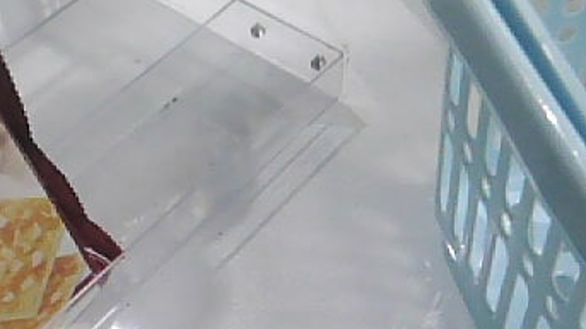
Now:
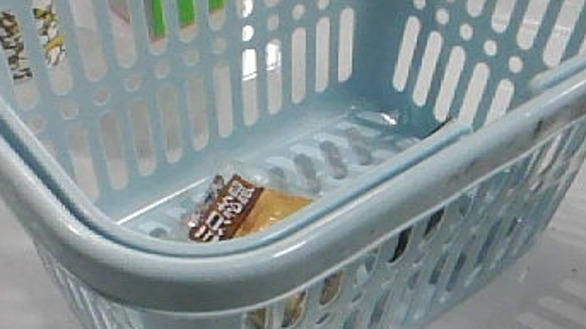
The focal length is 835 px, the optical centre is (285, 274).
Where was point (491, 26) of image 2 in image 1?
out of view
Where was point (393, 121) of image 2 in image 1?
out of view
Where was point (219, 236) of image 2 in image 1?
out of view
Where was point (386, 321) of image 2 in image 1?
out of view
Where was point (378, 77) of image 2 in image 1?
out of view
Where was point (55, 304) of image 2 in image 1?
[430, 249]
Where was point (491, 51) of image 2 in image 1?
out of view
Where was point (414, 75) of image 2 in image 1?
out of view
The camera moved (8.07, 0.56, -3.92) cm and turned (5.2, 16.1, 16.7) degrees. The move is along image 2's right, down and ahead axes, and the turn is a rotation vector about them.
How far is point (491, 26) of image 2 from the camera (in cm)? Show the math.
In image 1: out of view, so can't triangulate
Depth by eye ≈ 46.9 cm
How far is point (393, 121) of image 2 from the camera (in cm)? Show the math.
In image 1: out of view, so can't triangulate
Depth by eye ≈ 55.8 cm
